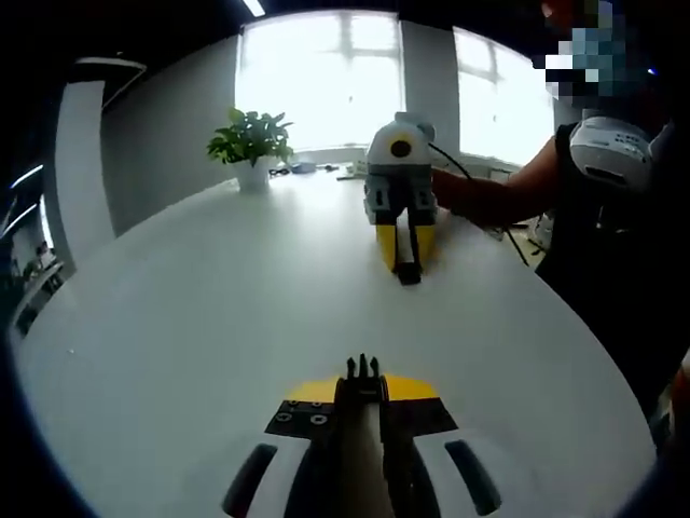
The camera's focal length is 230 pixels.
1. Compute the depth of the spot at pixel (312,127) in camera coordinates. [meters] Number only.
1.965
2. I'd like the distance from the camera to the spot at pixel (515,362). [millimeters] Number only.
124
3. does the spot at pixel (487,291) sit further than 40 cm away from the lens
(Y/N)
N.
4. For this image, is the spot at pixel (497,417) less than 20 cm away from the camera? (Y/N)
Y.
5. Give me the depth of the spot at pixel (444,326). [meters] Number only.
0.164
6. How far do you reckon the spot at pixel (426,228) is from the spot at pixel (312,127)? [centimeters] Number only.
230.3
